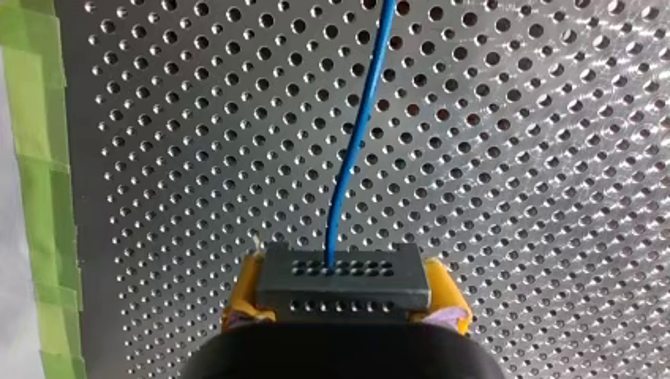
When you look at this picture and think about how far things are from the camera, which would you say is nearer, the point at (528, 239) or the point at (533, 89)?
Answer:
the point at (533, 89)
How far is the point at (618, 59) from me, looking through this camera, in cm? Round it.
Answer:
29 cm
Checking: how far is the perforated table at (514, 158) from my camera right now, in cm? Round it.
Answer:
33 cm
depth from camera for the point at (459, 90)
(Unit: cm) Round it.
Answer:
30 cm
